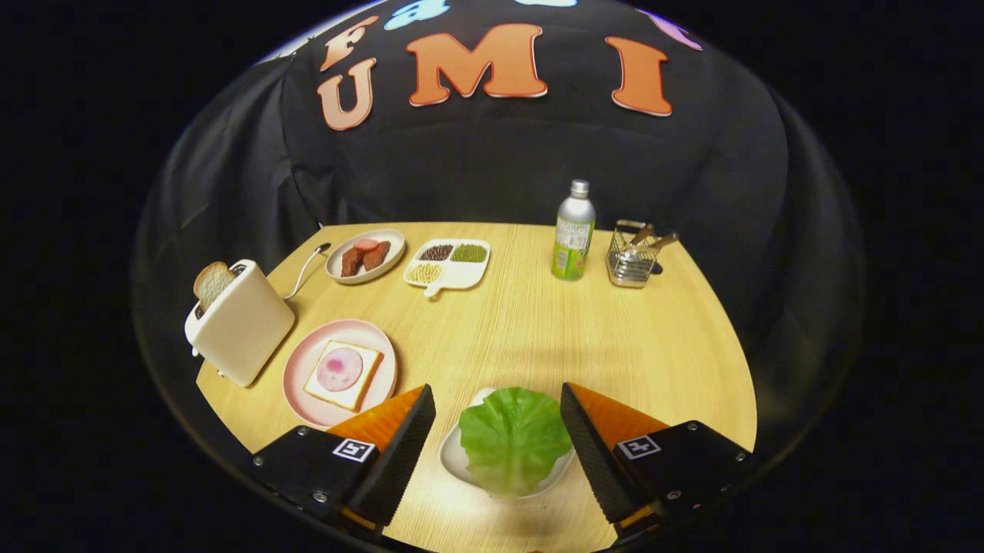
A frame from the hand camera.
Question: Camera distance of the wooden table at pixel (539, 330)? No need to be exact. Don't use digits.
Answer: fourteen inches

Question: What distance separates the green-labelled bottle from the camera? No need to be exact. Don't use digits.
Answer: fourteen inches

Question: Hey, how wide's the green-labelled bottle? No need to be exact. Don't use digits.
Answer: two inches

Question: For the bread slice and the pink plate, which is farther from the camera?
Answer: the pink plate

